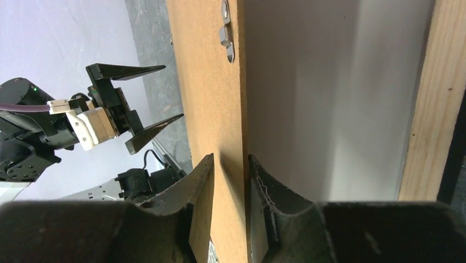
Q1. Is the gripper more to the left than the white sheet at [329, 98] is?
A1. Yes.

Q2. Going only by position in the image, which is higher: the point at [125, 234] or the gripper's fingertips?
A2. The gripper's fingertips.

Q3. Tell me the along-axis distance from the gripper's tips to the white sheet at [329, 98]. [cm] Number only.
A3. 4.0

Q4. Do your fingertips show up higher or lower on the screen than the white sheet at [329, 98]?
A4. Lower.

